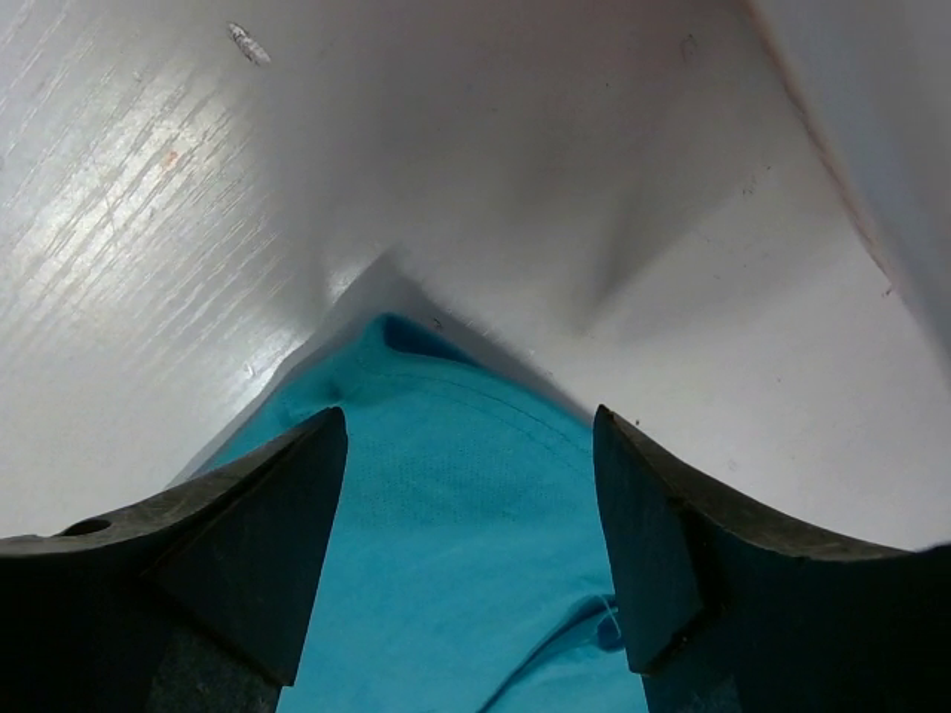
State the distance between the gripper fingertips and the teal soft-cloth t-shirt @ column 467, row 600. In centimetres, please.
11.0 cm
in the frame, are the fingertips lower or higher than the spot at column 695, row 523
higher
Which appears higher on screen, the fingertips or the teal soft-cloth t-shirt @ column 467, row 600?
the fingertips
